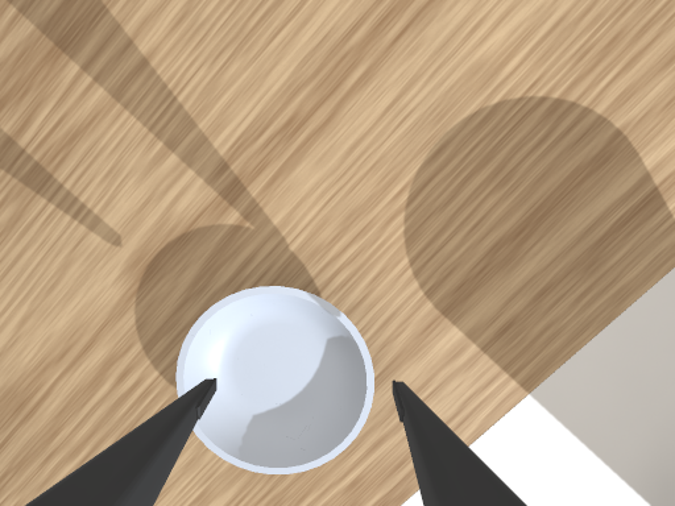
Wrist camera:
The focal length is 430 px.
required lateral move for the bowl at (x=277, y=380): left
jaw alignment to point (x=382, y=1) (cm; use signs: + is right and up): (2.9, 14.0)
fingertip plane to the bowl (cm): 3.2
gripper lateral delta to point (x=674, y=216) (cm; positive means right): 15.0
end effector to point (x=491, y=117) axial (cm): 3.7
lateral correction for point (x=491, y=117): right
